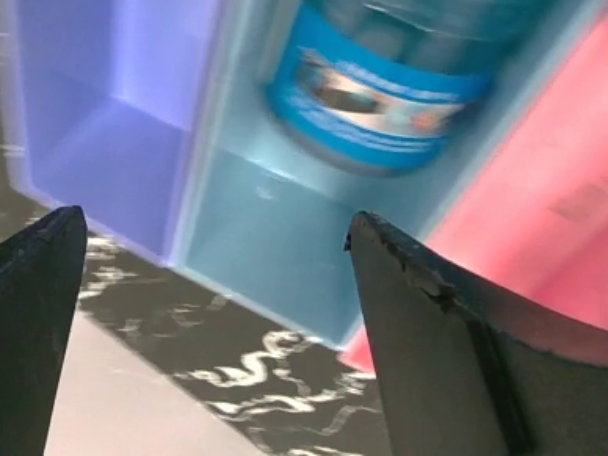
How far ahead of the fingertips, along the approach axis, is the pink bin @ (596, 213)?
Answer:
Around 50 millimeters to go.
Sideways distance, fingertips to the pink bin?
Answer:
That's 142 millimeters right.
